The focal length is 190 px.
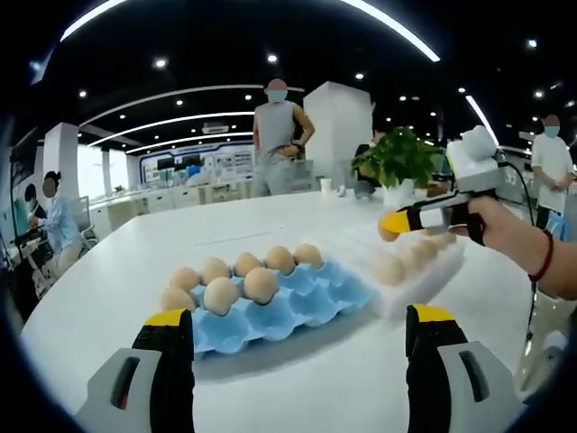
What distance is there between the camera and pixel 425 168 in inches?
24.44

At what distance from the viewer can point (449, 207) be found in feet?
0.58

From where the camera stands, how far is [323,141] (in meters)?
3.45

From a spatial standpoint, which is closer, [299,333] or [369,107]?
[299,333]

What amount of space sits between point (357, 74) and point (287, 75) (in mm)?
1348

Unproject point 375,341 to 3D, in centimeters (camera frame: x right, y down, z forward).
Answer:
(8.5, 12.7, 16.1)

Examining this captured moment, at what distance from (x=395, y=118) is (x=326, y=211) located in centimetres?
519.5

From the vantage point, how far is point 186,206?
7.678 feet

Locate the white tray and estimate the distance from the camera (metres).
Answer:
[426, 271], 0.220 metres

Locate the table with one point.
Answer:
(297,397)

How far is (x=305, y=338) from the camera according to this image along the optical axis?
0.18 m

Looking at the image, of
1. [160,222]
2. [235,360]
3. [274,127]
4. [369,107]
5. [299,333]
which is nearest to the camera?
[235,360]

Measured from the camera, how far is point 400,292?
0.19 m

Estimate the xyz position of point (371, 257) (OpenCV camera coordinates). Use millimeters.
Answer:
(122, 58, 285)

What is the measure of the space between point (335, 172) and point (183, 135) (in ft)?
16.47

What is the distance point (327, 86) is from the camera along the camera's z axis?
2924 mm

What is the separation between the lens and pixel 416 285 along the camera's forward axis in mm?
200

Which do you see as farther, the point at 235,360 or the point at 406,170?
the point at 406,170

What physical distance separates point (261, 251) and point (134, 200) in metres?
3.49
